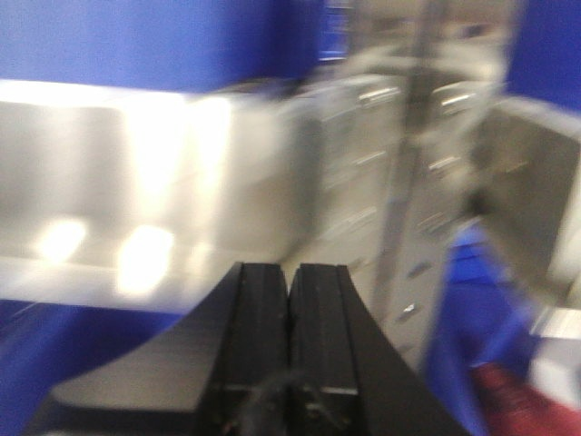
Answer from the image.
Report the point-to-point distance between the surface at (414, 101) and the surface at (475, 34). 5.5cm
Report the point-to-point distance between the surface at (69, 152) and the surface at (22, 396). 46.9cm
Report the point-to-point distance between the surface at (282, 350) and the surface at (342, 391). 1.5cm
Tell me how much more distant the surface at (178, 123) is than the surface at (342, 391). 14.3cm
